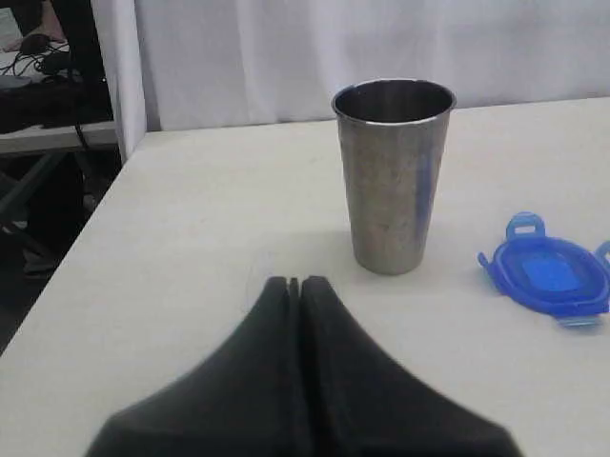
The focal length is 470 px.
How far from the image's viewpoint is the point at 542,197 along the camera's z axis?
0.472 metres

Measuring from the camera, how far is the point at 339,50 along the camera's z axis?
0.625 m

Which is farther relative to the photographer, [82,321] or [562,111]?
[562,111]

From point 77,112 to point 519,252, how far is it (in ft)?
2.211

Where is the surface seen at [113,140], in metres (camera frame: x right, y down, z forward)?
(-0.286, -0.101, 0.712)

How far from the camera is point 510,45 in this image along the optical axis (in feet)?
2.055

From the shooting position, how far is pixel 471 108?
0.672 metres

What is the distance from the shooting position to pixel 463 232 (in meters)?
0.436

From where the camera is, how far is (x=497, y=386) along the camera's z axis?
303 mm

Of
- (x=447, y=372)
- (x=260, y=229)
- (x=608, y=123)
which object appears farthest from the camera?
(x=608, y=123)

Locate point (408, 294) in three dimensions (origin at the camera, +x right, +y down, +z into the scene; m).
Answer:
(0.084, 0.070, 0.376)

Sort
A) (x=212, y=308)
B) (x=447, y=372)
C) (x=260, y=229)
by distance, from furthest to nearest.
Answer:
(x=260, y=229) → (x=212, y=308) → (x=447, y=372)

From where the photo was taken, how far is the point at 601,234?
1.370ft

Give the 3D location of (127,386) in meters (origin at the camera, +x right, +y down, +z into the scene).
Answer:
(-0.121, 0.123, 0.325)

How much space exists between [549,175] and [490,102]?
201 millimetres

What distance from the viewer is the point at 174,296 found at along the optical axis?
0.396 m

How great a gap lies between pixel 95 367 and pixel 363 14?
0.500 metres

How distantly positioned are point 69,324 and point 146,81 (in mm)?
374

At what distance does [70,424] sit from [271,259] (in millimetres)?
194

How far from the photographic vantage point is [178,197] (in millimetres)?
530

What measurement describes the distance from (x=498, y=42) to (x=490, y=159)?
187 mm

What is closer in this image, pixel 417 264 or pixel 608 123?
pixel 417 264

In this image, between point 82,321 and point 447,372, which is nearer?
point 447,372
